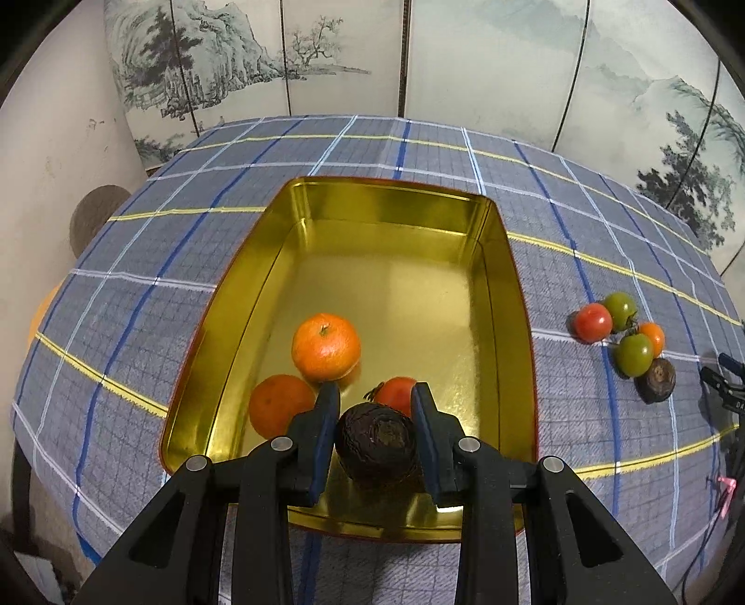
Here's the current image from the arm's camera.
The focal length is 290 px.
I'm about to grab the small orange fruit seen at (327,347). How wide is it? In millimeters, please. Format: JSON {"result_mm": 39}
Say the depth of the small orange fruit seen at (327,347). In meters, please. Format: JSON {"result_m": 0.151}
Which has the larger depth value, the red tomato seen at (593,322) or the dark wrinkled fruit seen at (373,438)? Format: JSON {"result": "red tomato"}
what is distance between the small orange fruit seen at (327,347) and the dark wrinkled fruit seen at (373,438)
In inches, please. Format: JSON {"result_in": 2.5}
